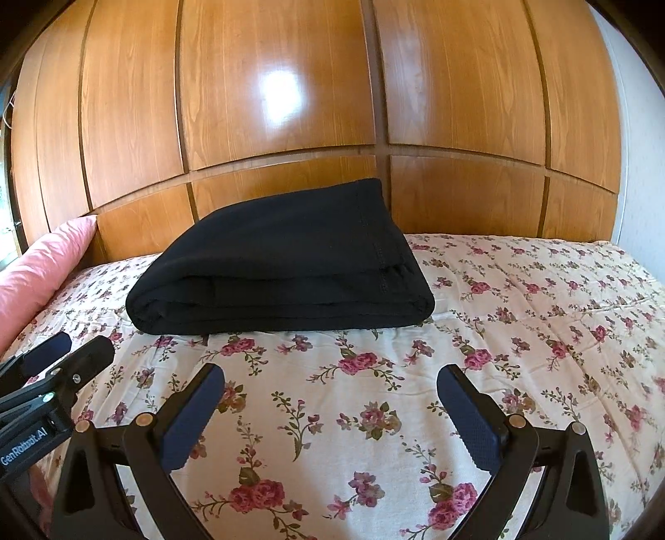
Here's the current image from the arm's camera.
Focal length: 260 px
How much farther than the spot at (433, 328) is the spot at (265, 215) from the camera?
Answer: Approx. 9.7 cm
How much farther than the spot at (463, 389) is the spot at (422, 178) from the camera?
Answer: Approx. 33.1 cm
How much farther than the spot at (330, 323) is the spot at (408, 148) from the camera?
Answer: Approx. 17.8 cm
Is the gap between the camera and the spot at (480, 219) smaller than 30 cm? Write 1 for yes and 0 for no.
Answer: 0
I'm wondering how far the spot at (265, 215) is from the spot at (330, 323).
Answer: Approx. 17.0 cm
What distance separates the spot at (422, 178) from the spot at (463, 389)?
Answer: Approx. 42.1 cm
